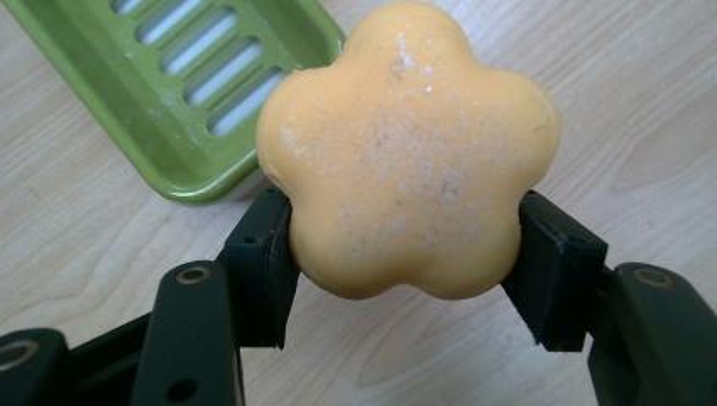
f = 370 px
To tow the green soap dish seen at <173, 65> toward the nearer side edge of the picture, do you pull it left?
yes

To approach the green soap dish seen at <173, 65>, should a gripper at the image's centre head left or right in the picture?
left

